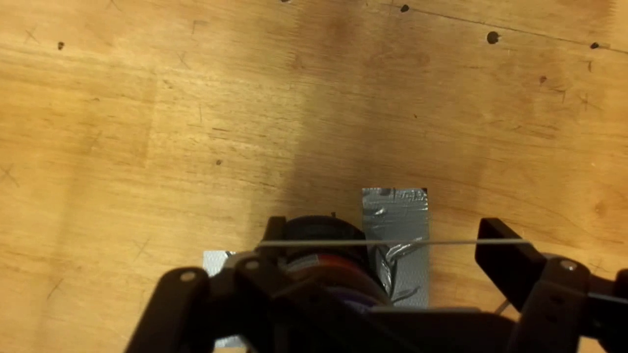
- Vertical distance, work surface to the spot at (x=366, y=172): 0 inches
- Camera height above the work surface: 10 inches
